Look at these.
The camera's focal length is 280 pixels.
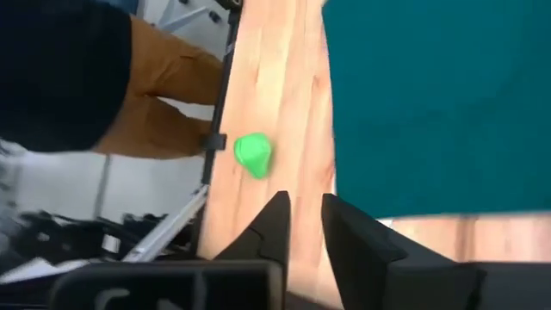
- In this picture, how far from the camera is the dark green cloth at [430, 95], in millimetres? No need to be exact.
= 295
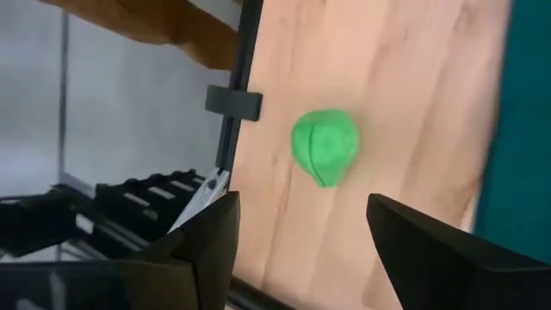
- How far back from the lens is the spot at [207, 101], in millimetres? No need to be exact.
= 266
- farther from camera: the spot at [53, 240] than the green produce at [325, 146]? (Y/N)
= Y.
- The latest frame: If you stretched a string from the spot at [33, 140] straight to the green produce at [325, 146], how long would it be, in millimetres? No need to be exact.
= 2168
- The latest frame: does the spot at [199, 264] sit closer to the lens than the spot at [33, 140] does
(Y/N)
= Y.
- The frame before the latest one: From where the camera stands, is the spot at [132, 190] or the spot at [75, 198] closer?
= spot at [132, 190]
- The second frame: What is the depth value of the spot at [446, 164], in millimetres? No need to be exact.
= 194
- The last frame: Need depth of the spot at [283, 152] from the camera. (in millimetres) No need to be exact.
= 249
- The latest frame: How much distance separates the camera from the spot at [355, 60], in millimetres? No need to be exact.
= 212
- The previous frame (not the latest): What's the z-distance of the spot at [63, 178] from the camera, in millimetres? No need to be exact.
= 2082
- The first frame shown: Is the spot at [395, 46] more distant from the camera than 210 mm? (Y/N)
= Y.
